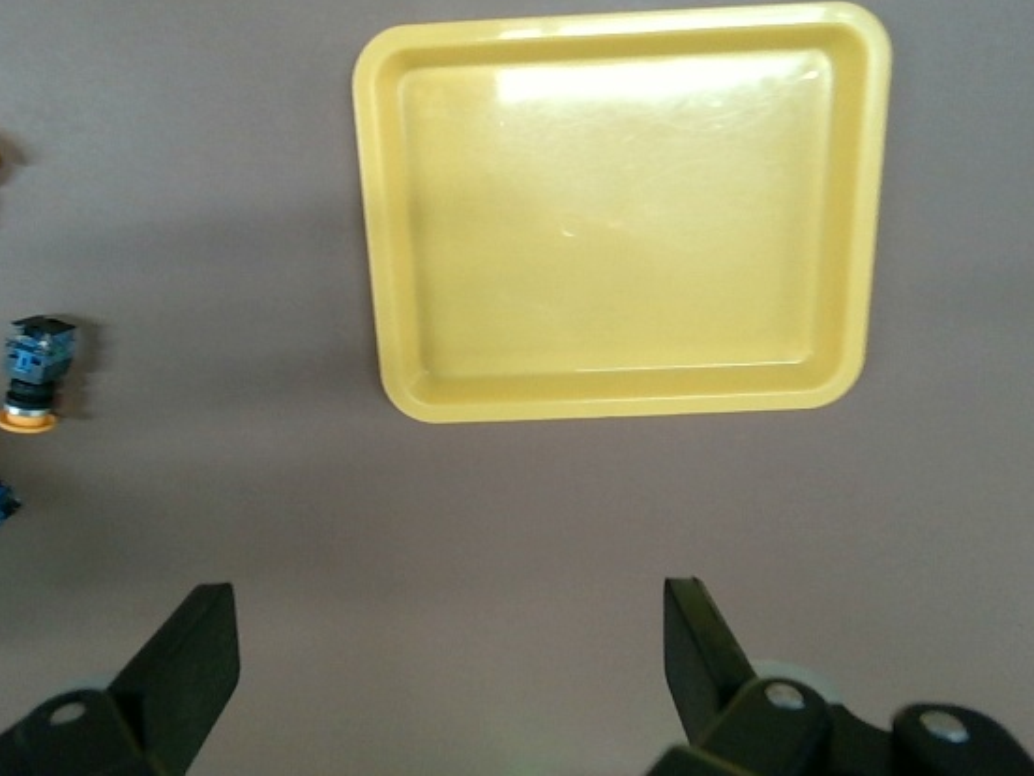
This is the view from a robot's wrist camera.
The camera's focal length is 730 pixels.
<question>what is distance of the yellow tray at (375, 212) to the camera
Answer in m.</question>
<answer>0.479 m.</answer>
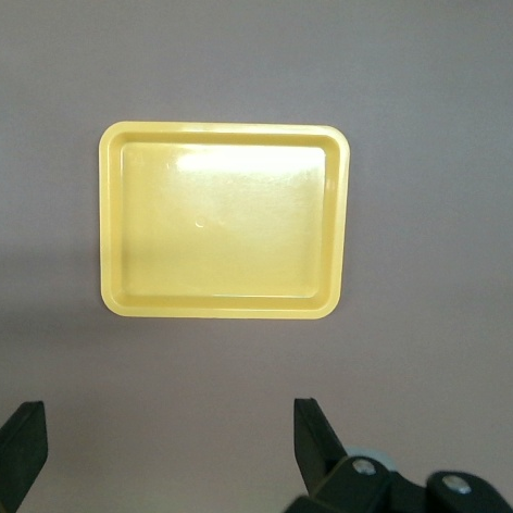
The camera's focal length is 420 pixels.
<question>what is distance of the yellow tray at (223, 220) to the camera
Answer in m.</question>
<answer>0.595 m.</answer>
